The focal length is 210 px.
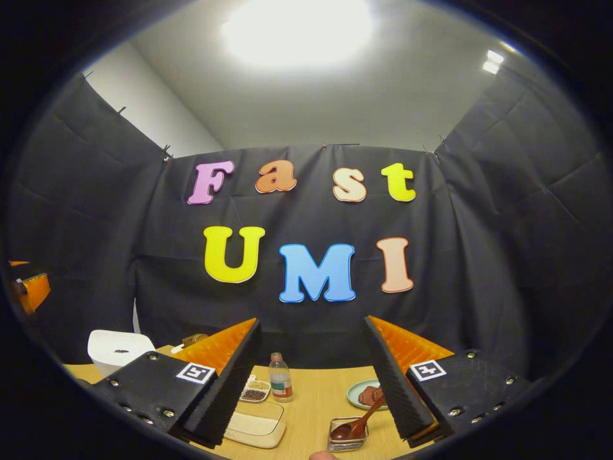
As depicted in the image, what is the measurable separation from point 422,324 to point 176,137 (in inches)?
126.19

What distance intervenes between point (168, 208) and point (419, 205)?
62.69 inches

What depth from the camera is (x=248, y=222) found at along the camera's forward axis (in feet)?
3.61

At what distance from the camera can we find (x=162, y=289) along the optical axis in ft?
3.08

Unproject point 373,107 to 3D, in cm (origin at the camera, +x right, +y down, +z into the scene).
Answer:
(87.7, -185.5, 215.2)

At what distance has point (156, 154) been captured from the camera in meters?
1.21

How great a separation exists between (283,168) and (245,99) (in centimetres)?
185.9

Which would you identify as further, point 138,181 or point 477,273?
point 138,181

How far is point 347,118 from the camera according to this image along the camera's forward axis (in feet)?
8.06

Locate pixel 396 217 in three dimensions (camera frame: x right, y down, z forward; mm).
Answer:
(504, -80, 1074)

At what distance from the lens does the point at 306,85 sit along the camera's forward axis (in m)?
1.89

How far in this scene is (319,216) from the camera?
1099 millimetres

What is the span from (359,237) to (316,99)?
2.23 metres

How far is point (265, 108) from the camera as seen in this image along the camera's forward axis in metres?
2.31

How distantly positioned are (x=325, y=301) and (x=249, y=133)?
3.03 metres

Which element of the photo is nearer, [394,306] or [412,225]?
[394,306]

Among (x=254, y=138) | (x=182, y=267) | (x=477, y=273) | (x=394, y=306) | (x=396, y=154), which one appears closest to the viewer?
(x=477, y=273)

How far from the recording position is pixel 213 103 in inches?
81.65

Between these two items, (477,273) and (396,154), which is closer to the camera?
(477,273)

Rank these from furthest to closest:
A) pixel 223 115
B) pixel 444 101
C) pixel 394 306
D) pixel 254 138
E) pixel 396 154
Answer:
pixel 254 138 → pixel 223 115 → pixel 444 101 → pixel 396 154 → pixel 394 306

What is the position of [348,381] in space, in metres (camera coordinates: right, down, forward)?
(0.156, 0.646, 0.553)

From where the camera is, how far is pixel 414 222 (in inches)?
41.15

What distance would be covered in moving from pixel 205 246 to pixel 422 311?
123.8 centimetres
